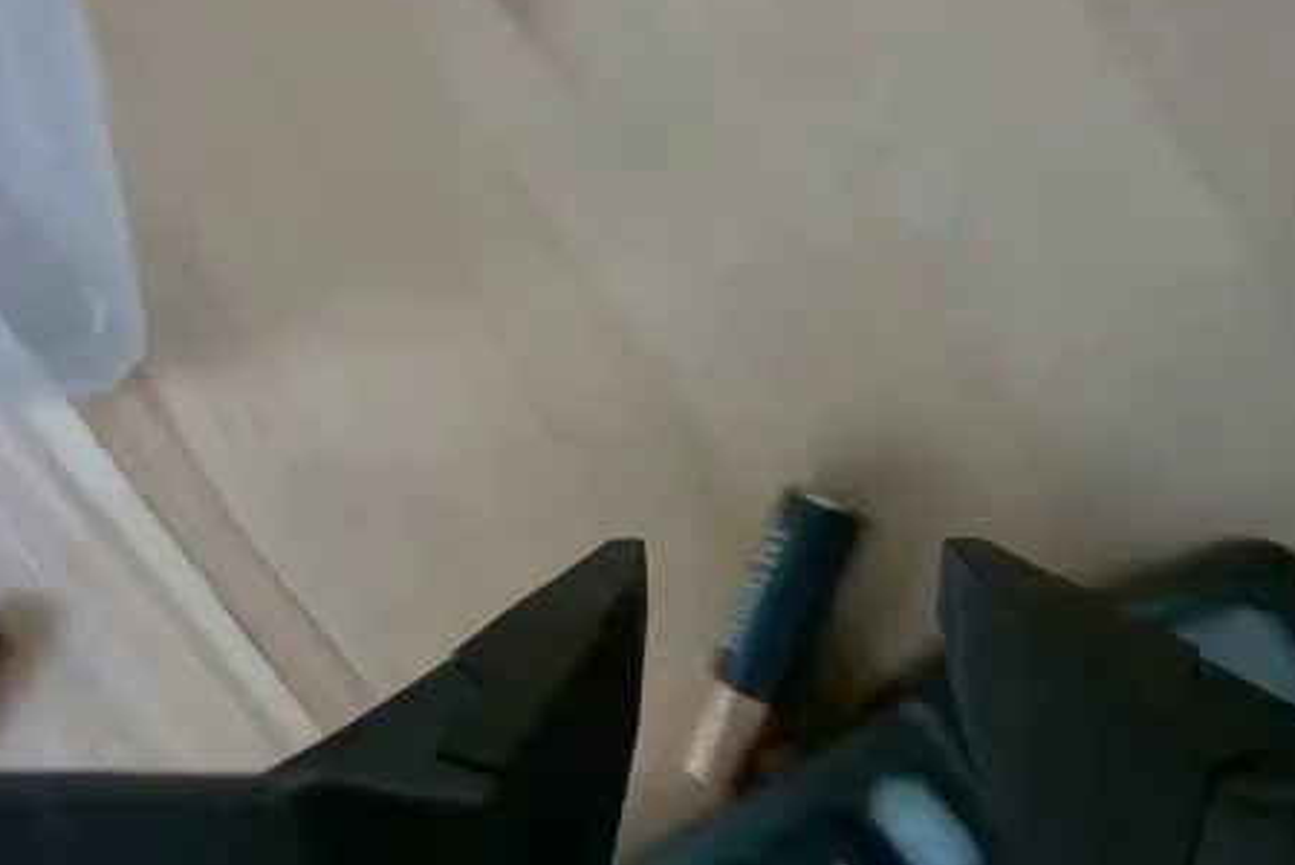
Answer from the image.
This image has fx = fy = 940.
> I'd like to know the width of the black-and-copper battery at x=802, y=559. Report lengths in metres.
0.013 m
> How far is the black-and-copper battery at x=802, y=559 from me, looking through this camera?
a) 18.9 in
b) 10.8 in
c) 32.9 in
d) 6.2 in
d)
